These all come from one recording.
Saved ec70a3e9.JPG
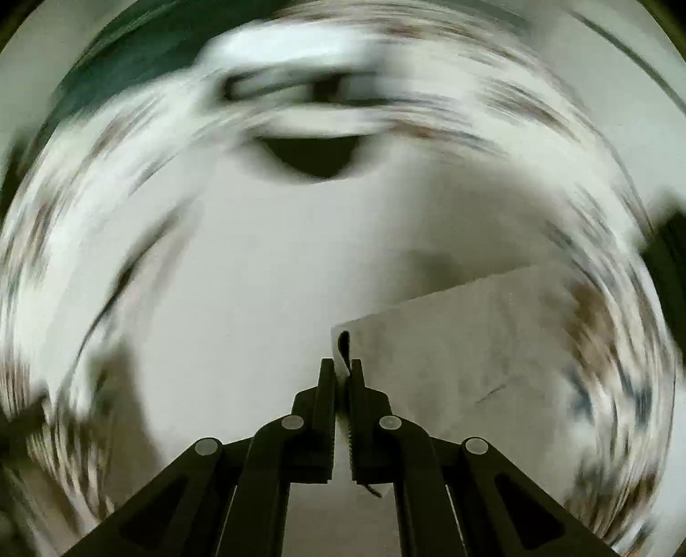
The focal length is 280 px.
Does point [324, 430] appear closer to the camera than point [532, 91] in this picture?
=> yes
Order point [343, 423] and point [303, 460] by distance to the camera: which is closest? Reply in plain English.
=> Should be point [303, 460].
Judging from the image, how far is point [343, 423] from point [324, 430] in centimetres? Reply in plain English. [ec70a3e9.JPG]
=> My estimate is 2.6 cm.
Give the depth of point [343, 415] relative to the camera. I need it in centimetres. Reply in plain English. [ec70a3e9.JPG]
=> Its depth is about 8.8 cm.
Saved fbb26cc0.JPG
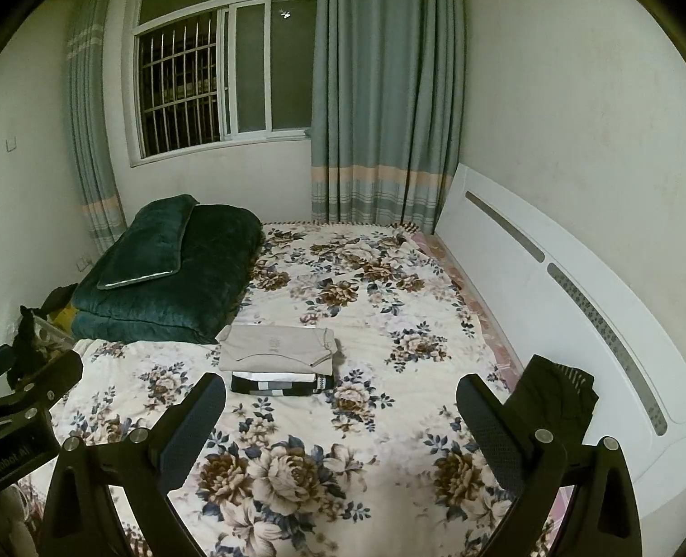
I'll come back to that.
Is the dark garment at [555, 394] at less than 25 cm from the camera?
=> no
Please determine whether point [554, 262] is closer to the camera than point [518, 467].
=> no
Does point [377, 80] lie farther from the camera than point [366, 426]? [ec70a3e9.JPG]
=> yes
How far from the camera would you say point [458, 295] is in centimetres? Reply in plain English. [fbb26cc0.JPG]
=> Roughly 109.3 cm from the viewpoint.
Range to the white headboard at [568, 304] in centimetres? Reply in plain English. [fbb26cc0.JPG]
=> It's roughly 66.5 cm from the lens.
